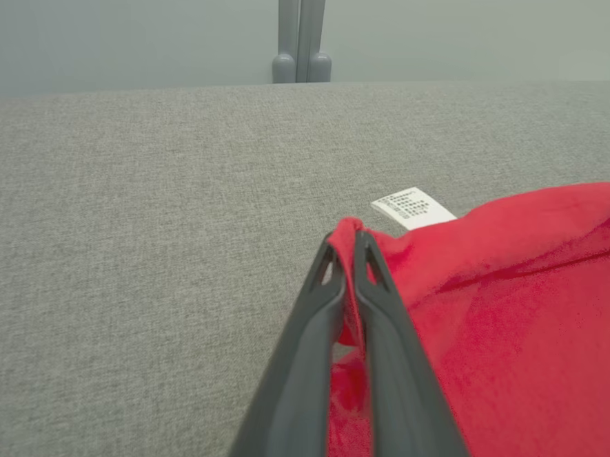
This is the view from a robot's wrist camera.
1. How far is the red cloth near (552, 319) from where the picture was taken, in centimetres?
16.1
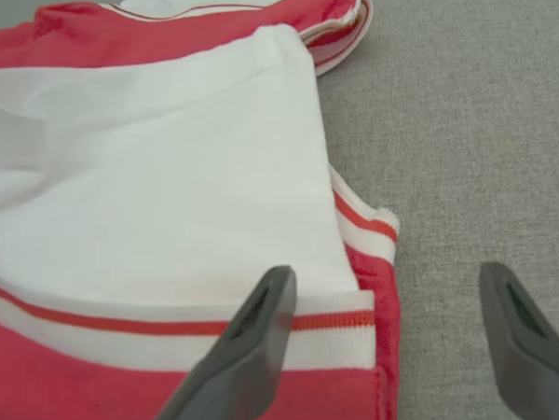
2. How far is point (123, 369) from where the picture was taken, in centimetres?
12.5
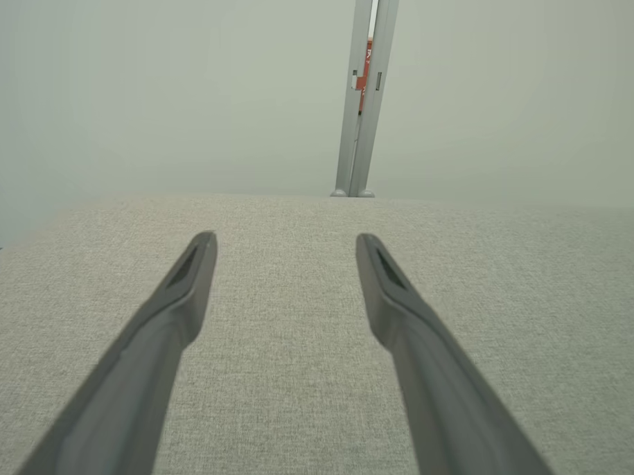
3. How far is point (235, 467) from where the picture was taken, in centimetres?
17.9
